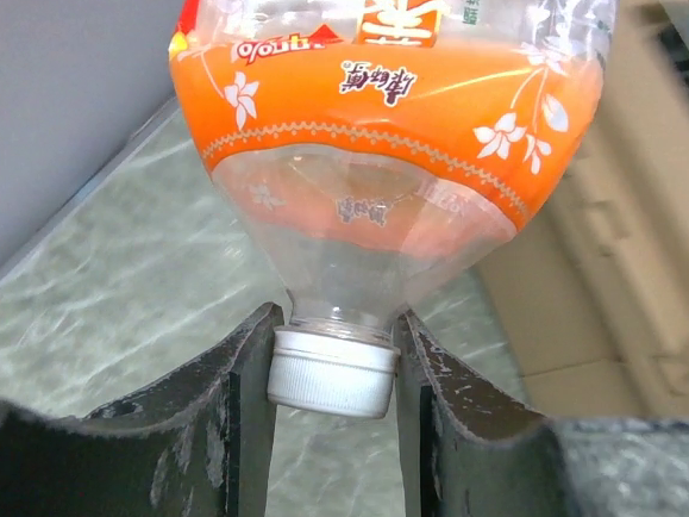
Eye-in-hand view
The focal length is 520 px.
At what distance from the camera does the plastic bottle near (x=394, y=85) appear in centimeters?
10.8 cm.
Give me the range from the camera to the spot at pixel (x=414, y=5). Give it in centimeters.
10.9 cm.
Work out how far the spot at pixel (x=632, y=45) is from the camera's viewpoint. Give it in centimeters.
27.4 cm.
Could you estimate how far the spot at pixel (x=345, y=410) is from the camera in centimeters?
11.4 cm.
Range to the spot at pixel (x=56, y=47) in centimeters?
29.5 cm.
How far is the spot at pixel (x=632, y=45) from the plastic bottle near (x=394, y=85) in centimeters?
23.6 cm.
